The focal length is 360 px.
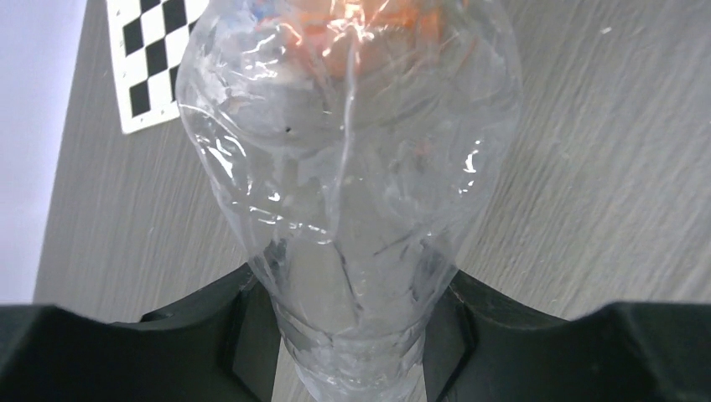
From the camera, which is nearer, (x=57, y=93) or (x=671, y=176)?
(x=671, y=176)

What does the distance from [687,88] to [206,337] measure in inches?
10.60

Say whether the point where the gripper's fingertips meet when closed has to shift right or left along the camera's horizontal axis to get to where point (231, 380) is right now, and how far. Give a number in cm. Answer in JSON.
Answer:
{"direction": "left", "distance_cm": 2.4}

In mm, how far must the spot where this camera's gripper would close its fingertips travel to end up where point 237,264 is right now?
248

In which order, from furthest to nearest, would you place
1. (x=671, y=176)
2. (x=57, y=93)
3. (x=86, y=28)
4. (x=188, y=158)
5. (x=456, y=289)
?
(x=57, y=93), (x=86, y=28), (x=188, y=158), (x=671, y=176), (x=456, y=289)

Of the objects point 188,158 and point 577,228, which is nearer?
point 577,228

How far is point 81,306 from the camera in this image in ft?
1.651

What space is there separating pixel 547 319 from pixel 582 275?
19.2 centimetres

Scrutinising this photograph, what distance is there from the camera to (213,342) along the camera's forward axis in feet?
0.222

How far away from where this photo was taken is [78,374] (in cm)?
3.9

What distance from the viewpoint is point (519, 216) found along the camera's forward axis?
0.244 meters

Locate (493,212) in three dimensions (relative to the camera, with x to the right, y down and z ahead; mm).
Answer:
(96, 7, 252)

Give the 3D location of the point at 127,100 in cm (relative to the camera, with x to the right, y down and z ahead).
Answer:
(-27.6, -12.3, 43.3)

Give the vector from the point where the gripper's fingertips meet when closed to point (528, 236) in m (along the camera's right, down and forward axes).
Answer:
(0.120, 0.005, 0.093)

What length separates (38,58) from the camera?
1.537 feet

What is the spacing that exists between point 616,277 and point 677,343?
9.17 inches

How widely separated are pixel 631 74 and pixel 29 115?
0.665 m

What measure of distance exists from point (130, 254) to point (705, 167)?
0.541 metres

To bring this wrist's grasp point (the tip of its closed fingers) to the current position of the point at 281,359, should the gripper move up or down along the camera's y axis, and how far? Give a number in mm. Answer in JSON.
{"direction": "down", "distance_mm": 133}

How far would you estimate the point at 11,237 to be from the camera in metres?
0.527

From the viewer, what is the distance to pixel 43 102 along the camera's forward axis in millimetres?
491

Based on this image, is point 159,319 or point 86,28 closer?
point 159,319

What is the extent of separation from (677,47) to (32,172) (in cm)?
71.8

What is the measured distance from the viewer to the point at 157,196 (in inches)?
16.37

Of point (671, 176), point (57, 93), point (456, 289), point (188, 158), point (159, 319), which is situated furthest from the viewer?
point (57, 93)

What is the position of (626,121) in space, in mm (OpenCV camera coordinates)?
(163, -49, 215)

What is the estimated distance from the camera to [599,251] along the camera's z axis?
0.224m
